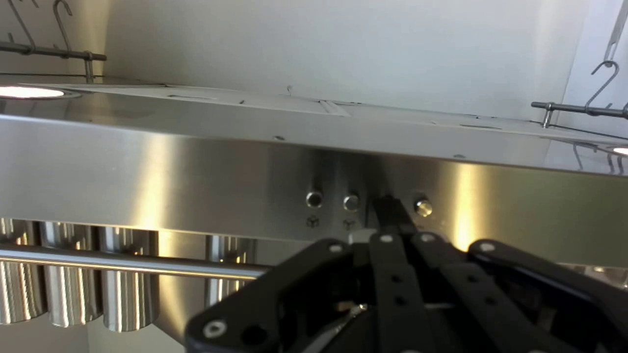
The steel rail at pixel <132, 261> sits 195 millimeters from the camera.
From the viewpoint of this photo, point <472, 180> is 169 millimeters away.
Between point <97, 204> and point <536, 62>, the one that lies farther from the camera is point <536, 62>.
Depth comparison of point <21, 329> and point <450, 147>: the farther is point <21, 329>.
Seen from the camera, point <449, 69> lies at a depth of 612 millimeters.
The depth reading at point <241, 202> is 168 millimeters.
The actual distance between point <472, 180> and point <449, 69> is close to 504 millimeters.
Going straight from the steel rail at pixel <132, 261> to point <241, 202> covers 78 millimeters.
